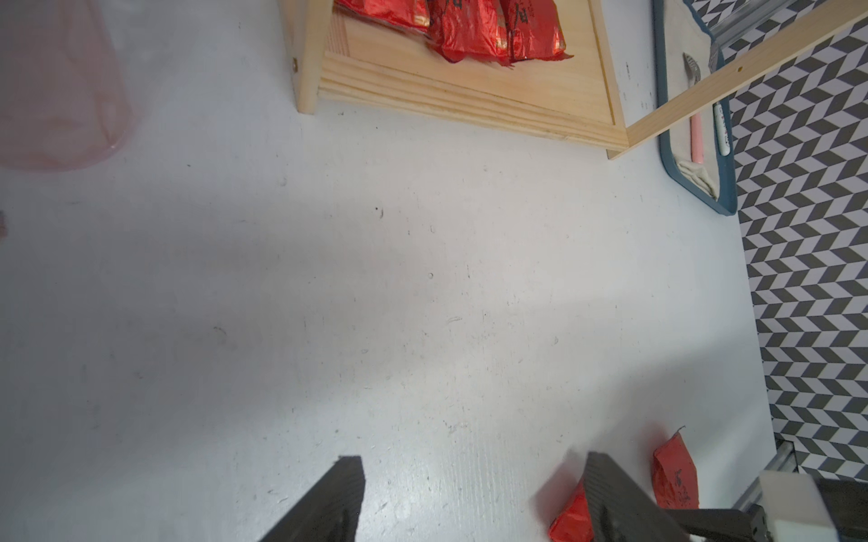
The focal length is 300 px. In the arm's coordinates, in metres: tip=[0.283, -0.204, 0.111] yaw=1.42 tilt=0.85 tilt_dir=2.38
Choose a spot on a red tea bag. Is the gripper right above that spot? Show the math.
Red tea bag: pixel (468, 25)
Where the gripper would land: (370, 414)
Offset right in the picture ≈ 0.033 m
Offset up in the picture ≈ 0.220 m
Picture right, in the arm's axes = (cos(yaw), sin(yaw)) = (cos(1.42), sin(1.42)) = (0.150, 0.989)
Picture up, in the arm's axes = (-sin(yaw), cos(yaw)) = (-0.989, 0.150)
Move = offset right * picture right + offset up * picture up = 0.033 * (0.150, 0.989) + 0.220 * (-0.989, 0.150) = (-0.213, 0.066) m
Goal = tip + move = (0.283, -0.204) + (-0.213, 0.066) = (0.070, -0.138) m
Length of the move = sqrt((-0.213)^2 + 0.066^2) = 0.223 m
Lined up (within 0.02 m)? 0.223 >= 0.02, so no
